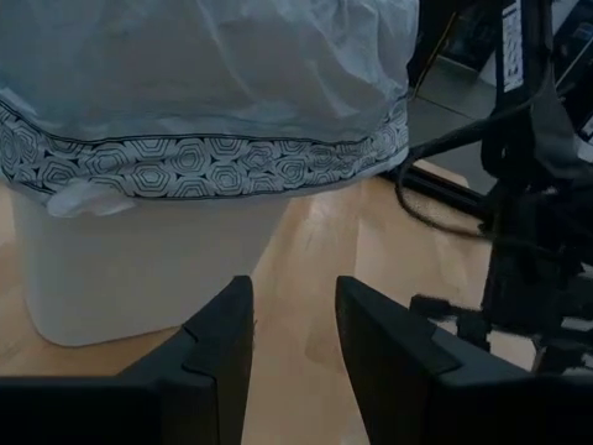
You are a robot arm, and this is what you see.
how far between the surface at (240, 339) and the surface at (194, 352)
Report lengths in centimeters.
1.4 cm.
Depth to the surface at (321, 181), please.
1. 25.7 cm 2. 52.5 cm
1.
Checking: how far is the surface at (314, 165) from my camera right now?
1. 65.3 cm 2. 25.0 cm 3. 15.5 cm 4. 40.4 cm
2.
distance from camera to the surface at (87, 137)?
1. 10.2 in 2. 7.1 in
2.
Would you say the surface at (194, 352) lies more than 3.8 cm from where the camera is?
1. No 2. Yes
2.
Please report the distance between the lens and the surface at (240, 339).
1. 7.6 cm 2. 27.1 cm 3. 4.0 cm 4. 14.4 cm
1.
